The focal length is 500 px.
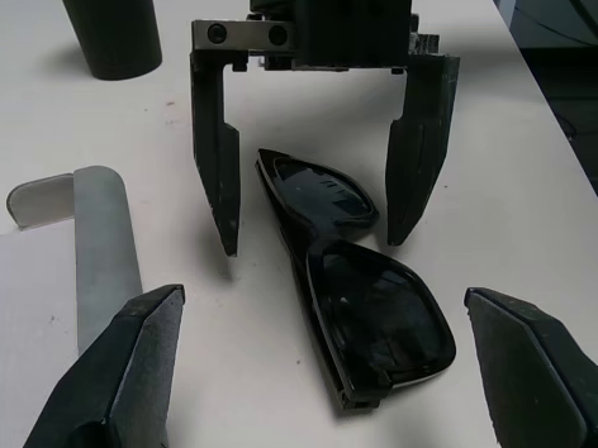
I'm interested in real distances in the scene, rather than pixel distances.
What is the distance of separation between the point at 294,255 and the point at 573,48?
2.029 meters

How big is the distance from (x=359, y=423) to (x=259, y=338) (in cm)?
4.9

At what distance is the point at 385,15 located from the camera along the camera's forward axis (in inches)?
6.31

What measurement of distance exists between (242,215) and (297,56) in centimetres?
9.7

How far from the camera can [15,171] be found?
292 mm

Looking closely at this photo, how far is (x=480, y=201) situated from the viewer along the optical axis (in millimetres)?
238

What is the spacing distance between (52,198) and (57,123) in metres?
0.122

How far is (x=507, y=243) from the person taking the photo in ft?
0.704

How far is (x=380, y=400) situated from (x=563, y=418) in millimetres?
89

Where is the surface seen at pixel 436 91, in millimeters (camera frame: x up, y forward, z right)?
(49, 191, 51)

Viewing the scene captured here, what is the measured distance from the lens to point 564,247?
21.1cm

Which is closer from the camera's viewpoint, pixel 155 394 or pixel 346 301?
pixel 155 394

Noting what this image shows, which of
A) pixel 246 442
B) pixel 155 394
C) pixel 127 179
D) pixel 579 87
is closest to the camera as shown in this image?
pixel 155 394

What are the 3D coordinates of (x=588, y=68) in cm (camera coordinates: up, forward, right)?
(57.0, 189.4, 106.3)

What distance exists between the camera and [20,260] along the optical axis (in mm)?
228

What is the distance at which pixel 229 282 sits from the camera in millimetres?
208

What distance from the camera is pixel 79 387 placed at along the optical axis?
78mm

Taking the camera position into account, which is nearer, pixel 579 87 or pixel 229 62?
pixel 229 62

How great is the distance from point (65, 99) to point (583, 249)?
34.8 centimetres

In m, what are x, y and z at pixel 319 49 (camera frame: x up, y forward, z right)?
(0.054, 0.158, 0.006)

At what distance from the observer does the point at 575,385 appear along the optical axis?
78 mm

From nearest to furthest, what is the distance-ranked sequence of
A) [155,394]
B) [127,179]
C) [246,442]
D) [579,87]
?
[155,394]
[246,442]
[127,179]
[579,87]

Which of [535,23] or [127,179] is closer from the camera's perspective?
[127,179]
